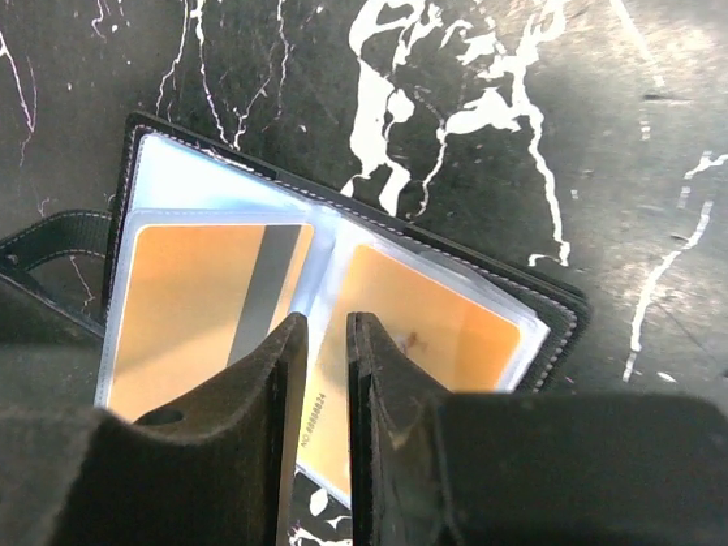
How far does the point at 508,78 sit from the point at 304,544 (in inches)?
7.55

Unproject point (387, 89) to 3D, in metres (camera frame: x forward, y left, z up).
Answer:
(0.145, -0.007, 0.052)

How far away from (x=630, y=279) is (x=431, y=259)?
55 millimetres

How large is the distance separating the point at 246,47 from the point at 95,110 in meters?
0.065

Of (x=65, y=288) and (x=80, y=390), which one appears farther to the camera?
(x=65, y=288)

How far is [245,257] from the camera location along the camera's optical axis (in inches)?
5.47

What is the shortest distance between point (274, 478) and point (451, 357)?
75 mm

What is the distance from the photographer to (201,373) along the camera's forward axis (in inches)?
6.03

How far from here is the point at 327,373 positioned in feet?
0.547

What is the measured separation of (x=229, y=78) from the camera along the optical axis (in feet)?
0.521

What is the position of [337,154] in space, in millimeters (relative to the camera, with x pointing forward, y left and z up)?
(156, 8, 36)

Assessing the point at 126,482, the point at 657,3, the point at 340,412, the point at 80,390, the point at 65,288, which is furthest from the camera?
the point at 65,288

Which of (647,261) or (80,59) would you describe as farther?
(80,59)

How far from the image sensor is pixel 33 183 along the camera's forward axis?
7.76 inches

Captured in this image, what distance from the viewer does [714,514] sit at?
0.031 meters

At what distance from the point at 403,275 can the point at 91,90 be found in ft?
0.420

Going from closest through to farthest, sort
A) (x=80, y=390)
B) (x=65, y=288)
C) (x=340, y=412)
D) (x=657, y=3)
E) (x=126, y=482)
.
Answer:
(x=126, y=482)
(x=657, y=3)
(x=80, y=390)
(x=340, y=412)
(x=65, y=288)

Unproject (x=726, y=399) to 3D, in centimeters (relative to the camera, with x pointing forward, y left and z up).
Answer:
(14.3, -10.1, -3.5)

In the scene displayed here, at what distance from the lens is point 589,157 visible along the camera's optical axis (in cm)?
13.5

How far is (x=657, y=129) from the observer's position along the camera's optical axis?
0.128 metres

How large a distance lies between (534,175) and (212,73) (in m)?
0.103

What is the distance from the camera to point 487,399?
36 mm

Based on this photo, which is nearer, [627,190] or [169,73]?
[627,190]
